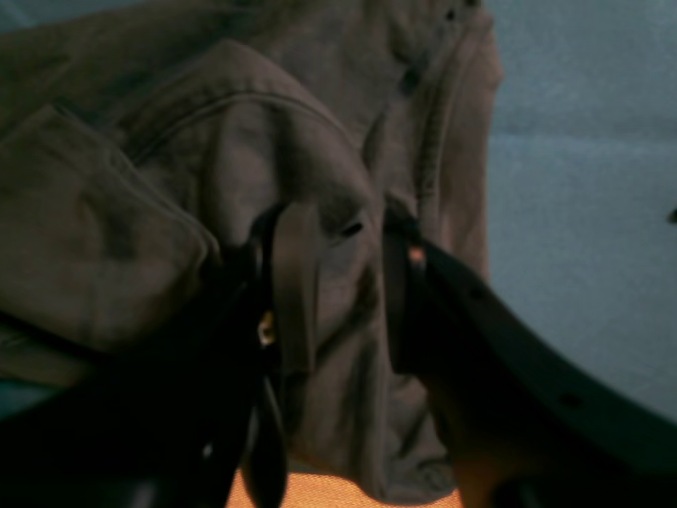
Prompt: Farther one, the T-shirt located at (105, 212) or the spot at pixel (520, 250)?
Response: spot at pixel (520, 250)

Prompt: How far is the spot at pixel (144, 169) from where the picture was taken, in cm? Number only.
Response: 15.0

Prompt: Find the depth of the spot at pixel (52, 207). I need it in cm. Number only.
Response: 15.1

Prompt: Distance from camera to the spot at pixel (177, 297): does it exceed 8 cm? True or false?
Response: true

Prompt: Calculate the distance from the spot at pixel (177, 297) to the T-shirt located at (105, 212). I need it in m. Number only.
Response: 0.044

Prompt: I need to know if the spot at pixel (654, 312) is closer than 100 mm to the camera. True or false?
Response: false

